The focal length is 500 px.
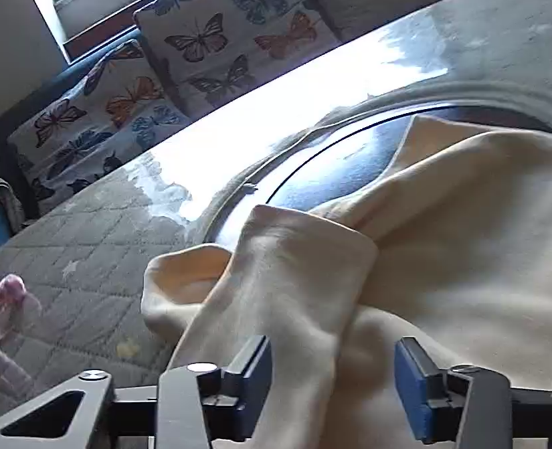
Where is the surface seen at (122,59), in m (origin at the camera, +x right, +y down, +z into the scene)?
(-0.569, -0.594, 1.673)

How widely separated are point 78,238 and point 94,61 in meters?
1.49

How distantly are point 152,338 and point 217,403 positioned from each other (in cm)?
21.4

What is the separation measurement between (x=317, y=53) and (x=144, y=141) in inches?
27.39

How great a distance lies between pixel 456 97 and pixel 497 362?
26.4 cm

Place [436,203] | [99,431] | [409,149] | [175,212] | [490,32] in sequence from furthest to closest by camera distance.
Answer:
[490,32]
[175,212]
[409,149]
[436,203]
[99,431]

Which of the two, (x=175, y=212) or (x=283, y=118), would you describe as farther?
(x=283, y=118)

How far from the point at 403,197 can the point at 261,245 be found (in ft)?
0.29

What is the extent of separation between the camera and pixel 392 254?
0.874 feet

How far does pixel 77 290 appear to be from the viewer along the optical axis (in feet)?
1.28

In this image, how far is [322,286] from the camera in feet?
0.78

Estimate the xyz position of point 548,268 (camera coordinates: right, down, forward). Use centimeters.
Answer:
(12.8, 2.1, 20.8)

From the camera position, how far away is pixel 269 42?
5.600ft

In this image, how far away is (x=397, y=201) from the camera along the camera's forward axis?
27.5 cm

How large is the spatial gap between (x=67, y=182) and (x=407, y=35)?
1.32 meters

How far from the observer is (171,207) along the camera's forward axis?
1.431 ft

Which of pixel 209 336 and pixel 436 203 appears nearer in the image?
pixel 209 336

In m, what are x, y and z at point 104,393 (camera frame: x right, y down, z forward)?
(-0.034, 0.032, 0.089)

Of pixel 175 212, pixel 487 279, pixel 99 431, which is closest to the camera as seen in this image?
pixel 99 431

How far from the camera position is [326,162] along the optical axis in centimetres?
38.1

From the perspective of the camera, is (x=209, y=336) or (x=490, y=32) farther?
(x=490, y=32)

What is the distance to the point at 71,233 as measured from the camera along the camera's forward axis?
492 millimetres

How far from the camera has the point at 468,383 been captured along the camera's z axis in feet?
0.31
